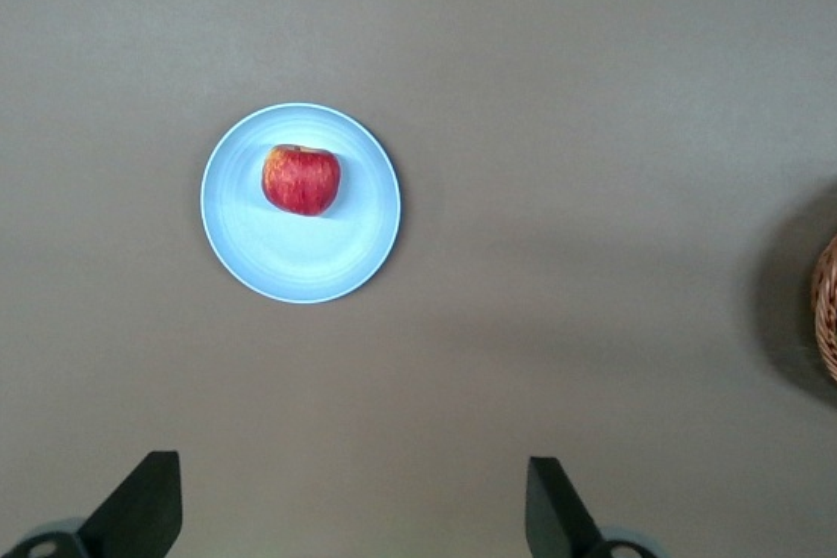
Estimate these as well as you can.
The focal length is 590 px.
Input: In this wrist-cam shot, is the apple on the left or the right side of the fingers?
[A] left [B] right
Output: A
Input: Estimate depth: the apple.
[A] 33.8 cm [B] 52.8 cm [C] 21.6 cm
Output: B
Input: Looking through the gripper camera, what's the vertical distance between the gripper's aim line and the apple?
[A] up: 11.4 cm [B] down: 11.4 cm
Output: A
